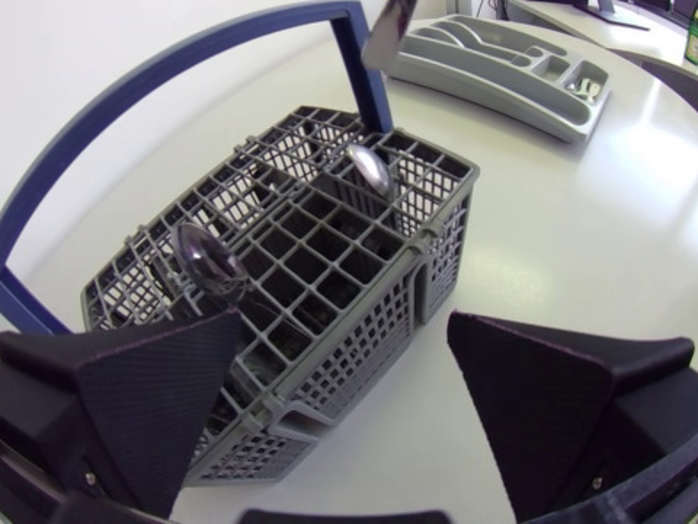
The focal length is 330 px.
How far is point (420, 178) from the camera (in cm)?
16.6
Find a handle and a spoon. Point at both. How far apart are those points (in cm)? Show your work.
Handle: pixel (301, 15), depth ≈ 11.7 cm
Spoon: pixel (372, 168), depth ≈ 14.8 cm
Offset in the image plane ≈ 7.0 cm
Depth offset = 14.8 − 11.7 = 3.1 cm
Total distance = √(offset in the image plane² + depth offset²) = √(7.0² + 3.1²) = 7.7 cm
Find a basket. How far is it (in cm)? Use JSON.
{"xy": [349, 255], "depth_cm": 14.5}
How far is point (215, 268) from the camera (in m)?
0.122
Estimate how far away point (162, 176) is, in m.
0.447
